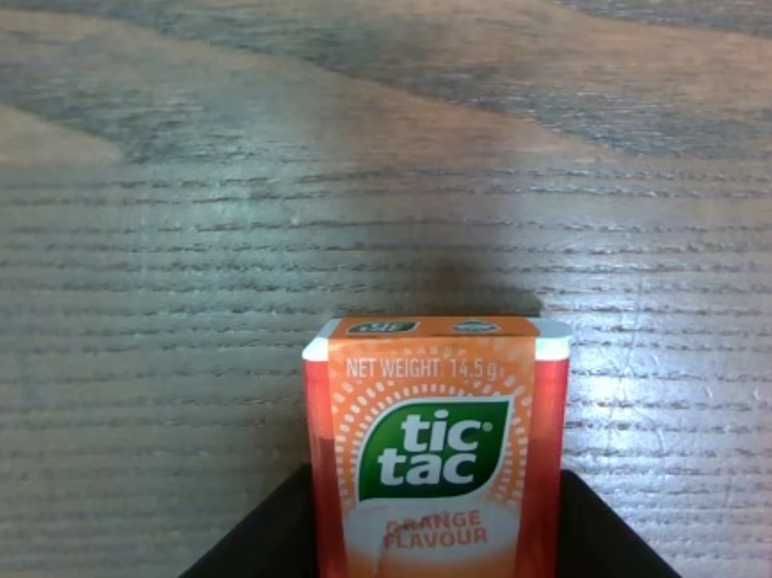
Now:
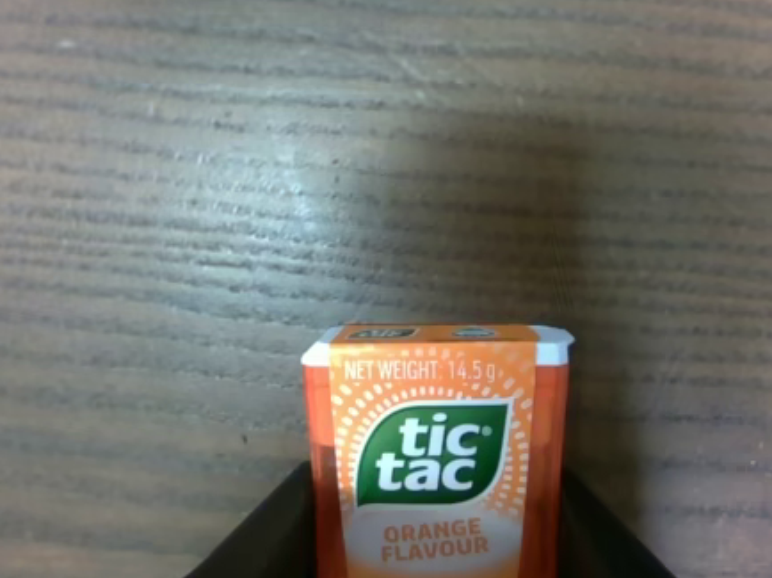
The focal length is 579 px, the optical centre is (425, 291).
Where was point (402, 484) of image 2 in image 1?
moved
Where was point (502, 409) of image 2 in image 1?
moved
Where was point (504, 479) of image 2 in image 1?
moved
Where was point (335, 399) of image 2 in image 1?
moved
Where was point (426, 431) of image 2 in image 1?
moved
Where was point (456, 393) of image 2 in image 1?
moved
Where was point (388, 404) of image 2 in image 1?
moved
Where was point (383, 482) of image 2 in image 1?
moved
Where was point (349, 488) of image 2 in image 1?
moved
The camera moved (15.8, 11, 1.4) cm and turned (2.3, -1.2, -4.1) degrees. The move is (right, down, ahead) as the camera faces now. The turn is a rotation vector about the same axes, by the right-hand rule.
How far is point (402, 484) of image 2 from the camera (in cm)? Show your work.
In image 1: it moved, so can't triangulate
Depth ≈ 7.5 cm
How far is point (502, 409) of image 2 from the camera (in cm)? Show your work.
In image 1: it moved, so can't triangulate
Depth ≈ 7.4 cm
